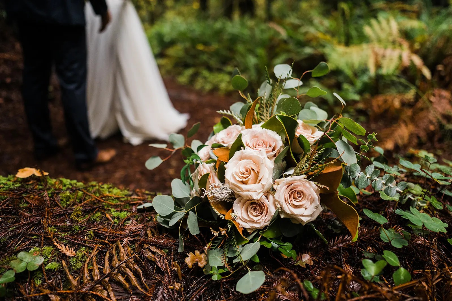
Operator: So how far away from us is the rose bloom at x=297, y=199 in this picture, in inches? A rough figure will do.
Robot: 24 in
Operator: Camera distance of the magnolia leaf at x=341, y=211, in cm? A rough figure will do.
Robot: 62 cm
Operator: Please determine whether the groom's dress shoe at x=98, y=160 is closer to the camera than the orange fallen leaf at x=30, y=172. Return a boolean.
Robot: False
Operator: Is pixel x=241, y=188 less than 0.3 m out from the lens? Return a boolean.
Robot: False
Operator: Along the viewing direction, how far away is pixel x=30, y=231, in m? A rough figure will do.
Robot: 0.67 m
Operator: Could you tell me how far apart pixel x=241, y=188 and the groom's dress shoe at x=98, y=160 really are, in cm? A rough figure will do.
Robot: 132 cm
